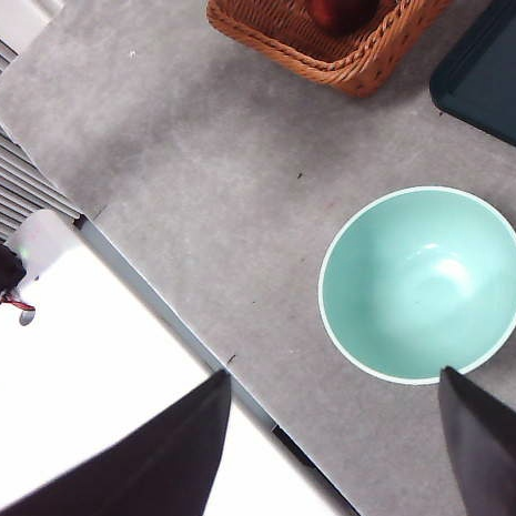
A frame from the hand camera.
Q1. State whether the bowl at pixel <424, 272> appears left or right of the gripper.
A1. right

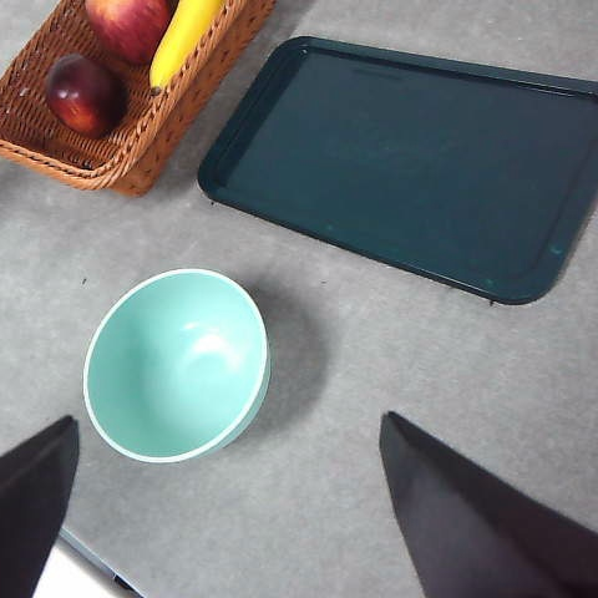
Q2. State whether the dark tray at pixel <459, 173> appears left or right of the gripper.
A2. right

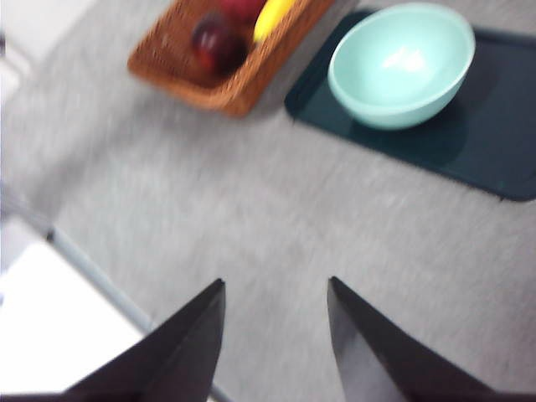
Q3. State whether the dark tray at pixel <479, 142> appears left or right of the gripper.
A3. right

